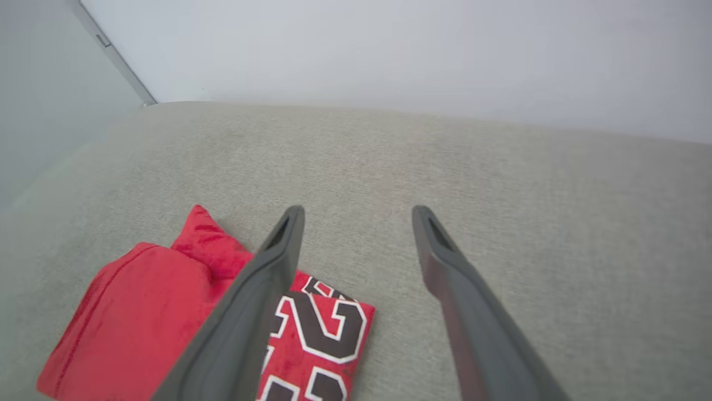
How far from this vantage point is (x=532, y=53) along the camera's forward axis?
1.371ft

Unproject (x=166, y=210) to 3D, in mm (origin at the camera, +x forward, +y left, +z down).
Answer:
(319, 224, 18)

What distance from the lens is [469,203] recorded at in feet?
0.844

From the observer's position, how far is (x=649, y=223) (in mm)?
219

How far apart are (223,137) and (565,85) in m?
0.558

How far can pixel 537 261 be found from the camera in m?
0.210

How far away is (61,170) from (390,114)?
58.7cm

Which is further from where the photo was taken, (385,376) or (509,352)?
(385,376)

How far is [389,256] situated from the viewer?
0.231 meters

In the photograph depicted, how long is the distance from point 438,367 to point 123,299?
234mm

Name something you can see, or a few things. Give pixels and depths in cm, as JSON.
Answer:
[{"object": "garment", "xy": [139, 318], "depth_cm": 18.6}, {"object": "grey strip", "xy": [112, 50], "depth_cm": 78.4}]

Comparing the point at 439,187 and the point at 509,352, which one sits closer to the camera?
the point at 509,352

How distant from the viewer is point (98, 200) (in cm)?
36.2

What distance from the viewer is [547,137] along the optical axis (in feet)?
1.036

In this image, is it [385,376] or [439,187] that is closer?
[385,376]

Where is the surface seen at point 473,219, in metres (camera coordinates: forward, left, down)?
(0.244, -0.108, 0.021)

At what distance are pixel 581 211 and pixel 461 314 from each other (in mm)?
247

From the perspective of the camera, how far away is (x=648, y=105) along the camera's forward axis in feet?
1.321
